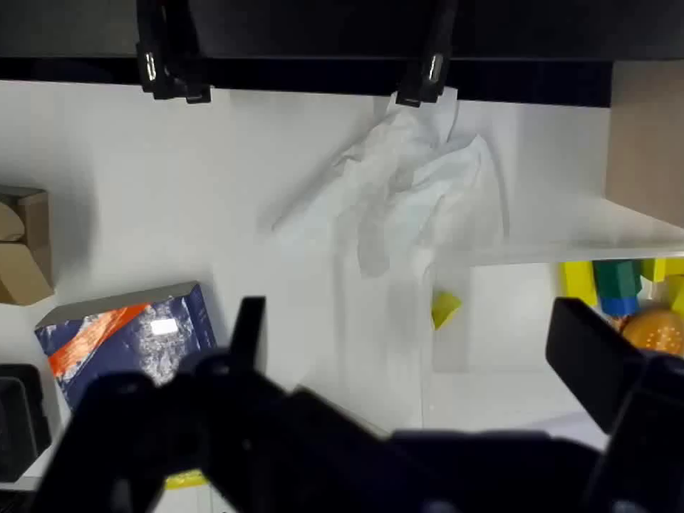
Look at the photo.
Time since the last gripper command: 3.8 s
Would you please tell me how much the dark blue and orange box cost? Sorry, the photo can't show its price.
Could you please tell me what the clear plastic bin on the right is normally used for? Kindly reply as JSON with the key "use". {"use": "holding and storing small items"}
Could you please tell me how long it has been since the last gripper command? It has been 3.8 s since the last gripper command.
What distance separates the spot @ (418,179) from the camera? 573 mm
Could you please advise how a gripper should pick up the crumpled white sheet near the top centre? Pinch a raised fold gently and lift slowly so that it doesn't tear.
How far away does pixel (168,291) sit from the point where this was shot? 561 mm
